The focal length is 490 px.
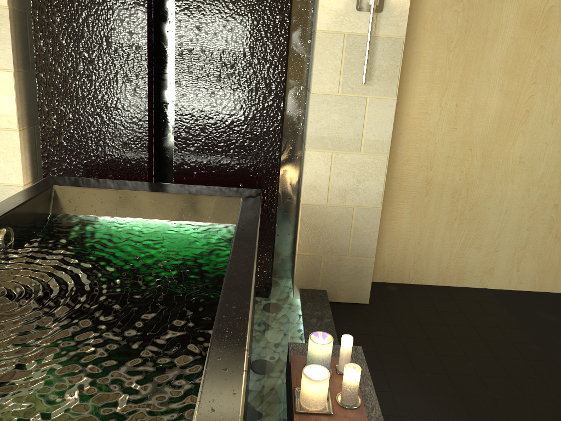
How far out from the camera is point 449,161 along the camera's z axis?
9.97ft

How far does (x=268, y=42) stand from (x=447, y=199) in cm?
151

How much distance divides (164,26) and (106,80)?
0.48 meters

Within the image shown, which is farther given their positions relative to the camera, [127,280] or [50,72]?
[50,72]

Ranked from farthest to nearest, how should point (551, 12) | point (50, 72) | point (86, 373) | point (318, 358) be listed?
point (551, 12), point (50, 72), point (318, 358), point (86, 373)

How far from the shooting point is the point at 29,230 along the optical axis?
2.02 metres

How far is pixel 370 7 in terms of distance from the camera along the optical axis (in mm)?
2456

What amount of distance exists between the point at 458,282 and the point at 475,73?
137 centimetres

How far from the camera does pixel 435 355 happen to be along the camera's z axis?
8.14ft

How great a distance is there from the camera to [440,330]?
2.72 m

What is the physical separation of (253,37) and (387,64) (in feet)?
2.34

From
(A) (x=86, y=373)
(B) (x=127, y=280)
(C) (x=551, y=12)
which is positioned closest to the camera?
(A) (x=86, y=373)

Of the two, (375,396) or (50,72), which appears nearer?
(375,396)

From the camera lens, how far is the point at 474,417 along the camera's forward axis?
2058 mm

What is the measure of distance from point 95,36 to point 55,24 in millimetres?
203

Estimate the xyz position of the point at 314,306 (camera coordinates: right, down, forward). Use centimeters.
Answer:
(19, 58, 272)

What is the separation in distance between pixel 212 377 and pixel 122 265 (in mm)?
875

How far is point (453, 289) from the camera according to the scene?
3.25 meters

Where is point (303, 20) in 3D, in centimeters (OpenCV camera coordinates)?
(13, -104, 276)

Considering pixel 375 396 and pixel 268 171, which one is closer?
pixel 375 396

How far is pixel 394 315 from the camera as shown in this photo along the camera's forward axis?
2849mm

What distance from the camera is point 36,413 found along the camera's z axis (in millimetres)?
1042

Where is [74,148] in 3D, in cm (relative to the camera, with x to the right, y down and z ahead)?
(-113, -30, 267)
